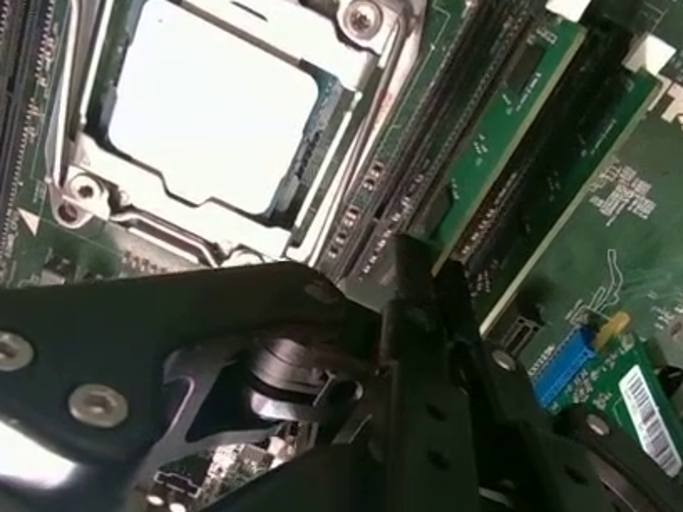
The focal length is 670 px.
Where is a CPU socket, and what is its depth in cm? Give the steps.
Position in the image: (240, 67)
Edges: (64, 64), (389, 117)
Span in pixels = √((389 - 64)² + (117 - 64)²) = 329 px
Physical span ≈ 7.8 cm
Distance from the camera = focal length × physical span / span in pixels = 670 × 7.8 / 329 = 15.9 cm
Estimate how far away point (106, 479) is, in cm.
7.0
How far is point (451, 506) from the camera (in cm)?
7.8
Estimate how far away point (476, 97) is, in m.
0.153
